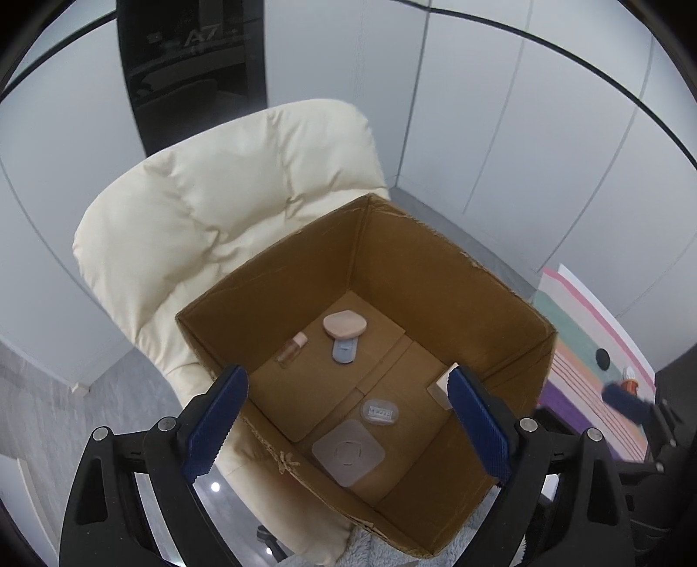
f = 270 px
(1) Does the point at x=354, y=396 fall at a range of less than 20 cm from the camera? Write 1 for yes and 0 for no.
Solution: 0
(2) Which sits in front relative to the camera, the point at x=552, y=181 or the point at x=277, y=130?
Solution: the point at x=277, y=130
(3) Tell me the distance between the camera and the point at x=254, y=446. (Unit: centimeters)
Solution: roughly 24.9 cm
